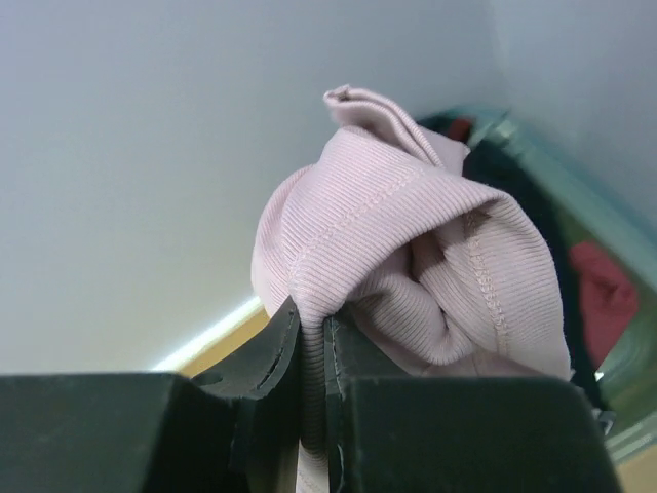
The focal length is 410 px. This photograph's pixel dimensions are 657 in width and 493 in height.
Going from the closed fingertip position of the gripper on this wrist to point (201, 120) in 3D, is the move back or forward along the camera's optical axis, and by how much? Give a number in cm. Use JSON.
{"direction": "forward", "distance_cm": 20.1}

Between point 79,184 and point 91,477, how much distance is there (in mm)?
387

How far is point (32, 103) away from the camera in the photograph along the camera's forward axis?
288 millimetres

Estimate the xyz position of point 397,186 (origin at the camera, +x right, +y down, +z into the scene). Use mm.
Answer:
(22, -20, 132)

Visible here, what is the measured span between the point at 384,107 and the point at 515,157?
34.3cm

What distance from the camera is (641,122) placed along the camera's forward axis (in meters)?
0.335

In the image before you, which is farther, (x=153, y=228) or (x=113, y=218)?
(x=153, y=228)

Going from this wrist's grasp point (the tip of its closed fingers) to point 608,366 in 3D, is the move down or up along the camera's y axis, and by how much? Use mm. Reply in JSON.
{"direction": "down", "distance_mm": 83}

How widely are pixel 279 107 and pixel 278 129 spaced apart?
2.5 cm

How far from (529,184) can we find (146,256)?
42.3 centimetres

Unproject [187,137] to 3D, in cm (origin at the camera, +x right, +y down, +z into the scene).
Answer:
(-12.7, -9.9, 35.7)

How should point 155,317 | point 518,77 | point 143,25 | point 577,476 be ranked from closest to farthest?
point 577,476 < point 143,25 < point 518,77 < point 155,317

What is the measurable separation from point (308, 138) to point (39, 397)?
40.0 cm

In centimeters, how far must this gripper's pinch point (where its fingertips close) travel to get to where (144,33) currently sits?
24.9

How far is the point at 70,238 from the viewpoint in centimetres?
39.3

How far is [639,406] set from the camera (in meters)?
0.351

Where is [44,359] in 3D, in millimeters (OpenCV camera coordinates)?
(-374, 145, 524)

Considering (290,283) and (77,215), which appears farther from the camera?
(77,215)

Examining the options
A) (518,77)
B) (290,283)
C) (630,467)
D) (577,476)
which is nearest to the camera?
(577,476)

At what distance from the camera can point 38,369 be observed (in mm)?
535

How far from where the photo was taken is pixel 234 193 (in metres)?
0.432

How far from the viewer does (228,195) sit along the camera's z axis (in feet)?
1.411

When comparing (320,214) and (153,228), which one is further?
(153,228)

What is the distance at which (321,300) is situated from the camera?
119 mm

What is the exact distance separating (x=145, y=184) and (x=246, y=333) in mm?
282

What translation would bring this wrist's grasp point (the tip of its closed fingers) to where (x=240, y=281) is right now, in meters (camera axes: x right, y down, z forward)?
(-0.119, 0.026, 0.411)

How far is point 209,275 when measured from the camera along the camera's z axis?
20.63 inches
